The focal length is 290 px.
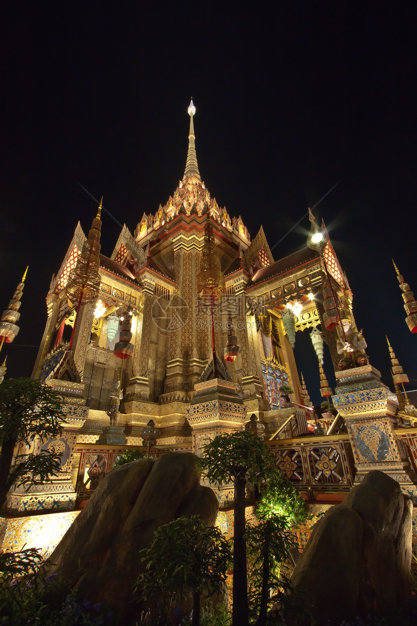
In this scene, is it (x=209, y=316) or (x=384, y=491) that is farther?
(x=209, y=316)

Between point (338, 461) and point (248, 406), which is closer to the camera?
point (338, 461)

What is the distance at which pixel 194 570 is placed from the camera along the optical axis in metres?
1.85

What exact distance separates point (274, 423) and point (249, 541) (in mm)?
8217

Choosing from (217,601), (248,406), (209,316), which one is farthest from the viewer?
(209,316)

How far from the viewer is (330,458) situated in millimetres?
4609

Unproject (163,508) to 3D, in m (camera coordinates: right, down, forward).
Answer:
(-0.41, 1.78, 2.68)

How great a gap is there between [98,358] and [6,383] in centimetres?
969

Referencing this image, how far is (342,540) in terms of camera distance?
233cm

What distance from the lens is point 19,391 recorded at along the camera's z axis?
2701 mm

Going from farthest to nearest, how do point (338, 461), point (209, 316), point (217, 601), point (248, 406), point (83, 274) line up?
point (209, 316), point (248, 406), point (83, 274), point (338, 461), point (217, 601)

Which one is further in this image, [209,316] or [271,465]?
[209,316]

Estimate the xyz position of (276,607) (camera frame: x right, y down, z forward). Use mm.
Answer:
(548, 2368, 2363)

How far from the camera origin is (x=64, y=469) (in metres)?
4.39

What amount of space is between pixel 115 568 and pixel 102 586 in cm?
13

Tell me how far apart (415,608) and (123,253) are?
16.5m

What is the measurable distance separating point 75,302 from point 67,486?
804 cm

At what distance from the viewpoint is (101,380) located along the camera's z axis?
38.0 ft

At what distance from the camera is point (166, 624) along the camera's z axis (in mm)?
2168

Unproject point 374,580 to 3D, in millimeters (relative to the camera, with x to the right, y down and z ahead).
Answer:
(1294, 2083, 2287)

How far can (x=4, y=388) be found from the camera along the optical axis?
271 cm

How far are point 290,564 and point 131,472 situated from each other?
2.37m

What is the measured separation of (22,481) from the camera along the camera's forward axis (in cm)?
262
